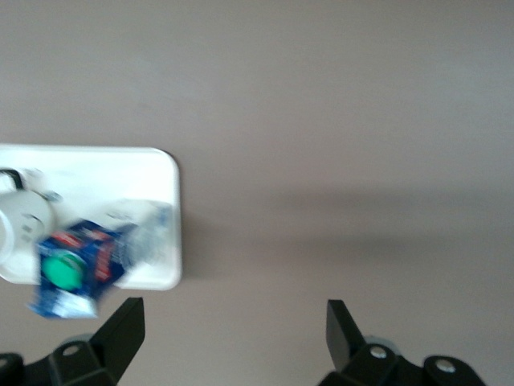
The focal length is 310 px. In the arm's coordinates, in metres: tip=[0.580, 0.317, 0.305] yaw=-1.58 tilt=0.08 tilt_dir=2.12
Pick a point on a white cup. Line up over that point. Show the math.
White cup: at (27, 217)
Going straight down, the gripper lands at: (263, 202)
Error right in the picture ≈ -0.326 m
Error up in the picture ≈ -0.010 m
Picture right, in the arm's axes = (cos(yaw), sin(yaw)) = (cos(-1.58), sin(-1.58)) = (-0.009, -1.000)
Picture up, in the arm's axes = (-sin(yaw), cos(yaw)) = (1.000, -0.009)
Move = error right × picture right + error up × picture up = -0.326 × (-0.009, -1.000) + (-0.010) × (1.000, -0.009) = (-0.007, 0.326) m
Target = tip + move = (0.580, 0.317) + (-0.007, 0.326) = (0.573, 0.643) m
Length of the move = √((-0.007)² + 0.326²) = 0.326 m
Lined up before moving (within 0.02 m)? 0.326 ≥ 0.02, so no
